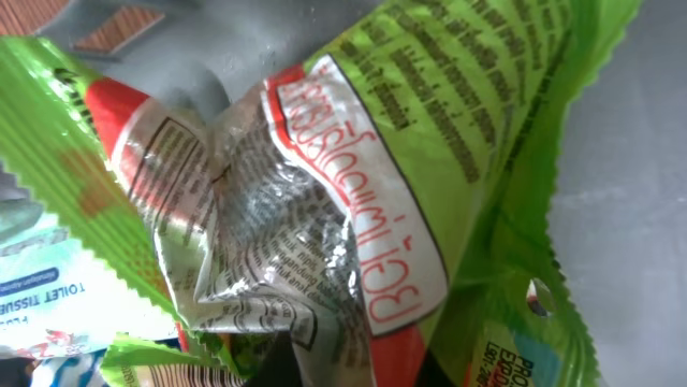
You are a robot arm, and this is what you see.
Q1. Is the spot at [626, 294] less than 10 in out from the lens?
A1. yes

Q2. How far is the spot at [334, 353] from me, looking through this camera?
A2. 2.7 in

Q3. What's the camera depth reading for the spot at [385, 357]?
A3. 2.6 in

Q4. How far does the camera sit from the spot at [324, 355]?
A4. 2.6 in

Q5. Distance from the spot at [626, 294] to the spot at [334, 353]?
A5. 4.9 in

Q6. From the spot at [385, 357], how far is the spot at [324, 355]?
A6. 0.5 in

